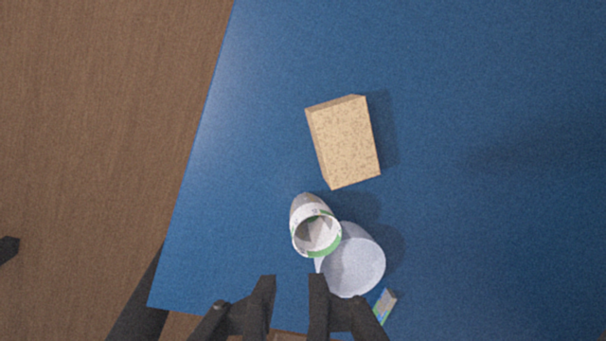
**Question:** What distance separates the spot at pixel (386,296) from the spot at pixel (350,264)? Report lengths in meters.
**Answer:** 0.085

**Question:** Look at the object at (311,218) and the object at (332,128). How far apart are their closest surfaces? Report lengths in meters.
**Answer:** 0.020

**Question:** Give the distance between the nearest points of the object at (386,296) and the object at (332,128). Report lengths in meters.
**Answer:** 0.223

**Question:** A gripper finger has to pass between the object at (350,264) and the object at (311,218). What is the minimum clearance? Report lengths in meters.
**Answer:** 0.016

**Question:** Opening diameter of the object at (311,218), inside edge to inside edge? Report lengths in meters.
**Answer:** 0.054

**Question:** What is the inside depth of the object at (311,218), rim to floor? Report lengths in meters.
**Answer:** 0.082

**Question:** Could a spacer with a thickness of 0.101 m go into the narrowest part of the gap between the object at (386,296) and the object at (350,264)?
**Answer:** no

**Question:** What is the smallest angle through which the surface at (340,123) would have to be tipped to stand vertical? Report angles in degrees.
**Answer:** 90

